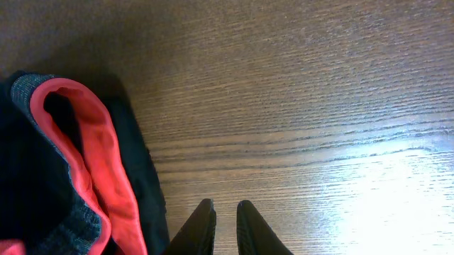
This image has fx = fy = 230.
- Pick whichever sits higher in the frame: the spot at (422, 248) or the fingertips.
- The fingertips are higher in the frame.
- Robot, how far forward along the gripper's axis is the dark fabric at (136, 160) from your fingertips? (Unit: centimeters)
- Approximately 8.6 cm.
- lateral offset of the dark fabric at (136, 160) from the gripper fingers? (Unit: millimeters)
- It comes to 72 mm left.
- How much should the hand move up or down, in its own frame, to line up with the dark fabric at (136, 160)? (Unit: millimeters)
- Move the gripper 31 mm down.
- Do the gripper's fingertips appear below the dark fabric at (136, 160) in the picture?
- Yes.
